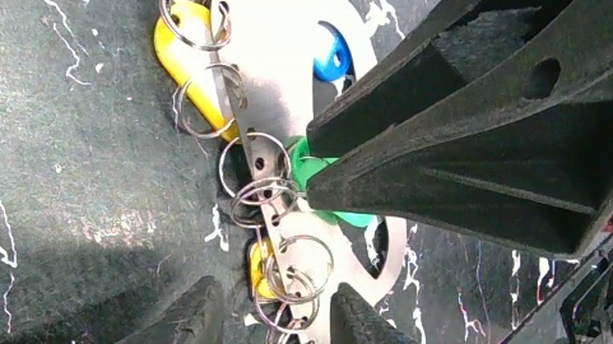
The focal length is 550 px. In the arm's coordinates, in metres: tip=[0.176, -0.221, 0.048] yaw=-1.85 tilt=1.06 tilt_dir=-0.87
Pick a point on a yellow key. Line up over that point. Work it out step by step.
Yellow key: pixel (182, 60)
Where the gripper would land: (198, 276)
Offset right in the image ≈ -0.007 m
Offset up in the image ≈ 0.066 m
Image right, in the arm's axes = (cos(yaw), sin(yaw)) = (cos(-1.85), sin(-1.85)) = (-0.276, -0.961)
Image up, in the arm's axes = (-sin(yaw), cos(yaw)) = (0.961, -0.276)
Move = offset right × image right + offset up × image up = -0.007 × (-0.276, -0.961) + 0.066 × (0.961, -0.276) = (0.065, -0.011) m
Goal = tip + move = (0.176, -0.221) + (0.065, -0.011) = (0.241, -0.232) m
Length of the move = √(0.065² + (-0.011)²) = 0.066 m
Lined up before the move (within 0.02 m)? 0.066 ≥ 0.02, so no
